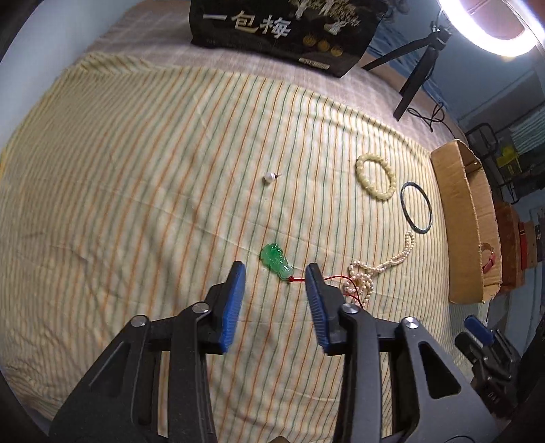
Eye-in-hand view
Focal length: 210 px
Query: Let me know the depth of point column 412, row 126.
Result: Its depth is about 29.4 centimeters.
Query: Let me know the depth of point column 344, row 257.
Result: Its depth is about 17.7 centimeters.
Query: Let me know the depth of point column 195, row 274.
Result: Its depth is about 13.7 centimeters.
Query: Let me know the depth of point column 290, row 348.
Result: Its depth is about 14.3 centimeters.
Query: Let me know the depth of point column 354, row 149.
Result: Its depth is about 21.6 centimeters.
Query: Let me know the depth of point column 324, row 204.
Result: Its depth is about 18.5 centimeters.
